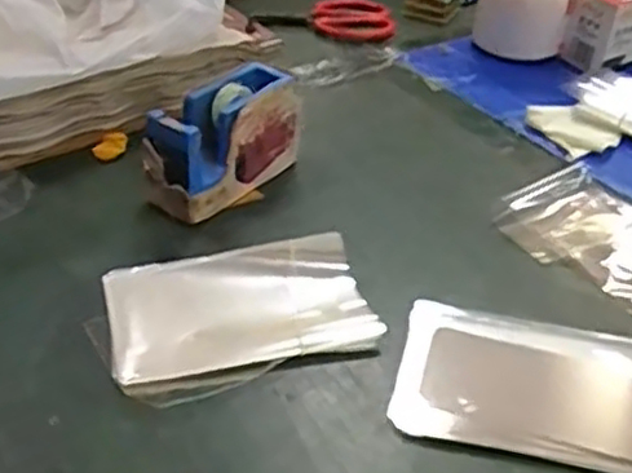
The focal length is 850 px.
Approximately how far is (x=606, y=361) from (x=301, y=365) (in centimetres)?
19.1

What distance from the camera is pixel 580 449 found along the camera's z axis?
19.46 inches

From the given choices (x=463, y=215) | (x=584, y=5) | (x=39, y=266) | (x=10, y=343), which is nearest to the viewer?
(x=10, y=343)

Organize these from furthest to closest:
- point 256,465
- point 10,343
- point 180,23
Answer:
1. point 180,23
2. point 10,343
3. point 256,465

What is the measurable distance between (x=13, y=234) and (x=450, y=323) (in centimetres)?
32.5

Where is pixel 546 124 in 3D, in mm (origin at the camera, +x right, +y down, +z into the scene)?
(213, -104, 792)

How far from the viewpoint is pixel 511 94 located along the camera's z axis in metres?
0.843

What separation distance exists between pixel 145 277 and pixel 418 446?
221 mm

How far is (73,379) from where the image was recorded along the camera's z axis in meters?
0.517

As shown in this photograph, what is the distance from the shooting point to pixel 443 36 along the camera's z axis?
0.967 meters

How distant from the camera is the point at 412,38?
95.7 cm

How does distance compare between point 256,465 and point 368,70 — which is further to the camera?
point 368,70

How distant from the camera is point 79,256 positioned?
0.616 meters

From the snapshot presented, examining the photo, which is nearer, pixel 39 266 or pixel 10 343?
pixel 10 343

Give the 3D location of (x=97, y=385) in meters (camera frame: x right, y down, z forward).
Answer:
(-0.133, 0.091, 0.516)

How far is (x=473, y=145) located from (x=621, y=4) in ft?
0.783

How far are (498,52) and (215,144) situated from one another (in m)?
0.410

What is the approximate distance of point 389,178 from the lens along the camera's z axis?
2.317ft

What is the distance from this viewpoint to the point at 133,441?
485mm

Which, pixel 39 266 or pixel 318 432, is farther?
pixel 39 266

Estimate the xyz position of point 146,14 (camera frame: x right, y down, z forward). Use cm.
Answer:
(-16.3, -21.3, 80.4)

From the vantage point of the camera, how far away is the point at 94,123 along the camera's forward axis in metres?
0.718

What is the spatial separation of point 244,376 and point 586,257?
0.274 metres
